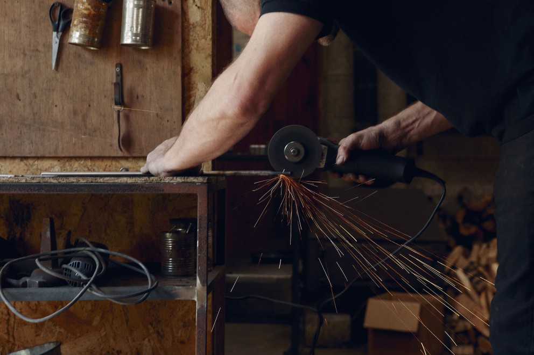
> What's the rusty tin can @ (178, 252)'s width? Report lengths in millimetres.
~84 millimetres
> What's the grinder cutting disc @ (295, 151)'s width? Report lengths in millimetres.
~120 millimetres
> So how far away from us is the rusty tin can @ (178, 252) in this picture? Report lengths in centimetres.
~178.4 centimetres
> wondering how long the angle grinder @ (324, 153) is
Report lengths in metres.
~0.348 metres
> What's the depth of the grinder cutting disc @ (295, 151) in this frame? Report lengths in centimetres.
~166.7 centimetres
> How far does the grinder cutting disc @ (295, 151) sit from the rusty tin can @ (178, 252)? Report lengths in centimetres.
~38.1 centimetres
